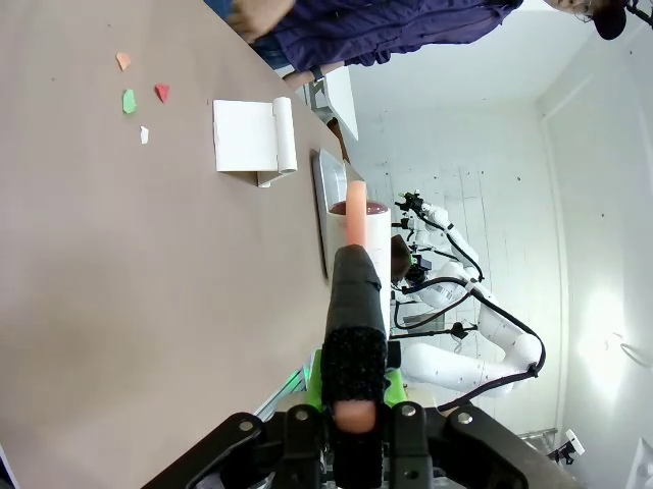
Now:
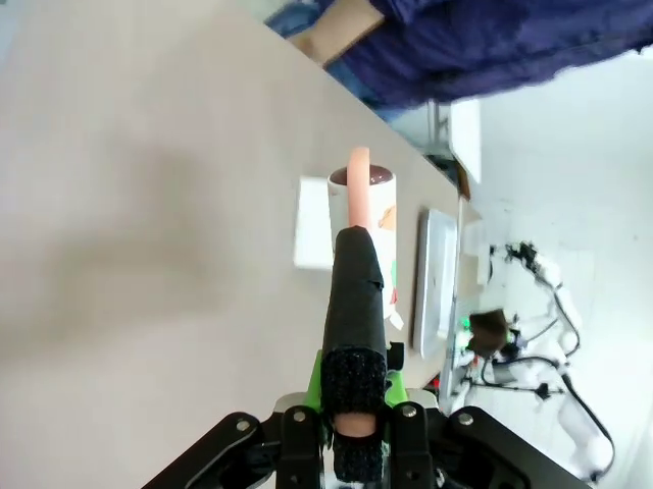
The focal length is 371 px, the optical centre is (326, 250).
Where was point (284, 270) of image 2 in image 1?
[207, 176]
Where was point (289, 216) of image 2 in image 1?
[208, 130]
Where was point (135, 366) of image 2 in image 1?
[103, 237]
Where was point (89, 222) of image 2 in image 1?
[66, 105]
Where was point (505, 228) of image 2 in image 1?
[389, 189]
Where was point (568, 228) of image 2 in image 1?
[451, 179]
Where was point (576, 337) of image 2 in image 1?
[478, 271]
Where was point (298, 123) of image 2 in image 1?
[207, 58]
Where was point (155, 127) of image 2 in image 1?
[111, 43]
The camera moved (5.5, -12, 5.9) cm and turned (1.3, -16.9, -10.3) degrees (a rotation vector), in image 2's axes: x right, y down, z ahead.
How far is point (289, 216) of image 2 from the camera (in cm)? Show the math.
Same point in image 1: (208, 130)
Lens distortion: too large to triangulate
Depth ≈ 41.5 cm
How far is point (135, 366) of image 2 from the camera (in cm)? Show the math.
Same point in image 1: (103, 237)
Lens distortion: too large to triangulate
Depth ≈ 25.4 cm
